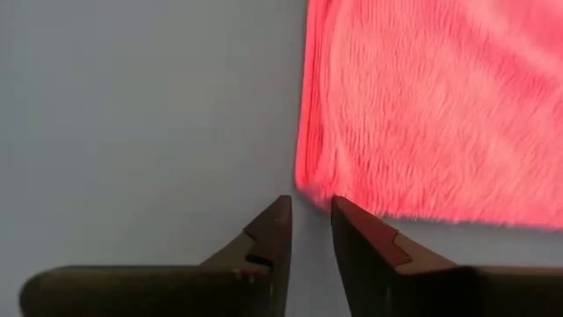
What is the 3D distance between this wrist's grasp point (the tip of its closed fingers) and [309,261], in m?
0.037

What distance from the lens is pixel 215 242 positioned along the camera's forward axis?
0.429ft

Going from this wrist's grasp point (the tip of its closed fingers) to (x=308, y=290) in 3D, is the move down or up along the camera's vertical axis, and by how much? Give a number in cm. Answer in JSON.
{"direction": "down", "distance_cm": 4.0}

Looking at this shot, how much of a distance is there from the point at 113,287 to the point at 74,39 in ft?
0.559

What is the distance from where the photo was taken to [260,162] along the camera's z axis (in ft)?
0.473

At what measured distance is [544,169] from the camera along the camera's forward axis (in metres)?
0.151

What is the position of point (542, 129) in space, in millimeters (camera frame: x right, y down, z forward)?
(142, -16, 154)

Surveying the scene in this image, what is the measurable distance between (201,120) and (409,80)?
0.368ft

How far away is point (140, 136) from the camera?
0.465ft

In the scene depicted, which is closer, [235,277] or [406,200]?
[235,277]

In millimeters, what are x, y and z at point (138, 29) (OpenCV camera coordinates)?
(-80, -73, 159)

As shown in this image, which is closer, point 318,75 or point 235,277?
point 235,277

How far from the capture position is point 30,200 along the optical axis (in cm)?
12.8

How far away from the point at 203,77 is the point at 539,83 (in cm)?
18.6

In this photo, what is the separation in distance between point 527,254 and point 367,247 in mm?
128

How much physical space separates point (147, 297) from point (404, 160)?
0.137 m

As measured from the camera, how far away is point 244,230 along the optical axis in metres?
0.075

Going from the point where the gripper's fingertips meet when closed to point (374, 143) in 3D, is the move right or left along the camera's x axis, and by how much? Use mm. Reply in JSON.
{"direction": "right", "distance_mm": 37}

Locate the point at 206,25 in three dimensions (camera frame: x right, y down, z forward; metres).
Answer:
(-0.044, -0.078, 0.165)

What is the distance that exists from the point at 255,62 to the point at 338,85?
1.91 inches

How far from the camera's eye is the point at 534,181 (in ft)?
0.491

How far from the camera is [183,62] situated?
0.512 ft

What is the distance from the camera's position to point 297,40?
0.548ft

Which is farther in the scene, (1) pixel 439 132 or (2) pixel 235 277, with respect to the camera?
(1) pixel 439 132

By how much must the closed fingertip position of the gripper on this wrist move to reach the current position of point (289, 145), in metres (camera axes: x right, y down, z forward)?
(-0.006, -0.026, 0.039)
